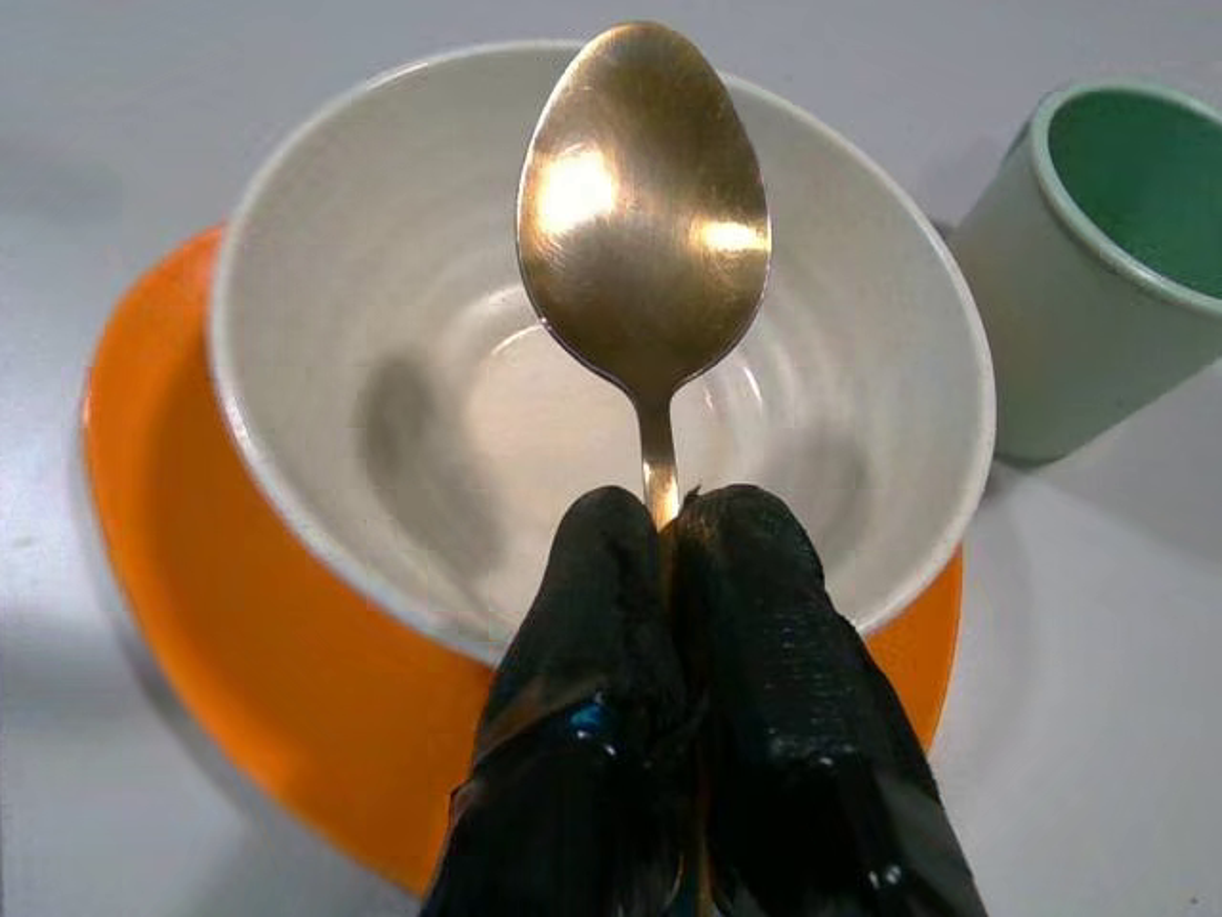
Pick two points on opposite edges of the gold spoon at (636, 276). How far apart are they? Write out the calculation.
Real size ≈ 4.0 cm
Opposite edges: (544, 323), (766, 212)
Size in pixels = √((766 - 544)² + (323 - 212)²) = 248 px
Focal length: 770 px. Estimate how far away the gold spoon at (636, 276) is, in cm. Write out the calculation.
Distance from the camera = focal length · real size / size in pixels = 770 · 4.0 / 248 = 12.4 cm
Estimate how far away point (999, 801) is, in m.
0.19
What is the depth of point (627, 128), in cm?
12.0
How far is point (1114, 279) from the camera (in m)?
0.18
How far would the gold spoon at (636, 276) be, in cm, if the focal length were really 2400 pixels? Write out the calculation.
Distance from the camera = focal length · real size / size in pixels = 2400 · 4.0 / 248 = 38.7 cm
